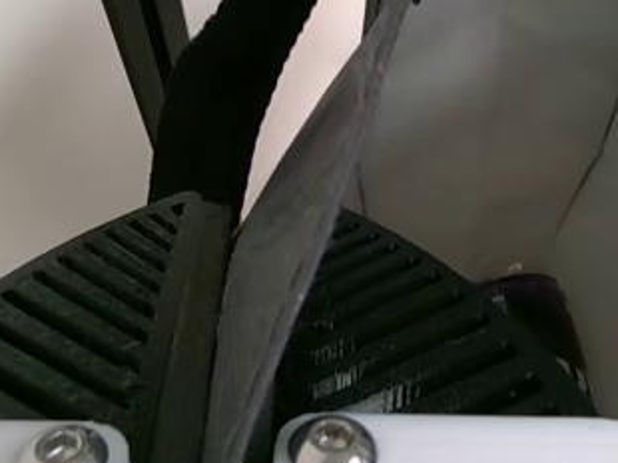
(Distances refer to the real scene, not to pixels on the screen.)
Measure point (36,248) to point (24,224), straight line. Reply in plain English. About 17 millimeters.
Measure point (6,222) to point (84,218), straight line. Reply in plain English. About 47 millimeters.
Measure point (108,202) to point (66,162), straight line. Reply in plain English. About 43 millimeters.
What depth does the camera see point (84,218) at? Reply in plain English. 342 millimeters, roughly.
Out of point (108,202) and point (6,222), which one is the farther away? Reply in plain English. Point (108,202), by depth.
